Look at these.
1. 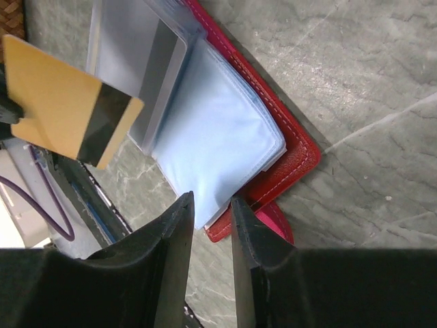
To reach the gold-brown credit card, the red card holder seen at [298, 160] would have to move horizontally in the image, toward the left.
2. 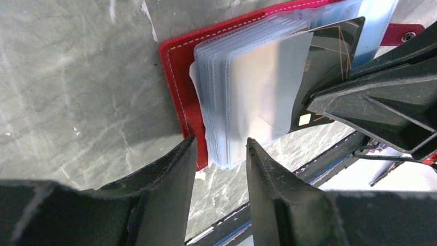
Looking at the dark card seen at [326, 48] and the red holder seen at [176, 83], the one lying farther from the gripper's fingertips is the dark card.
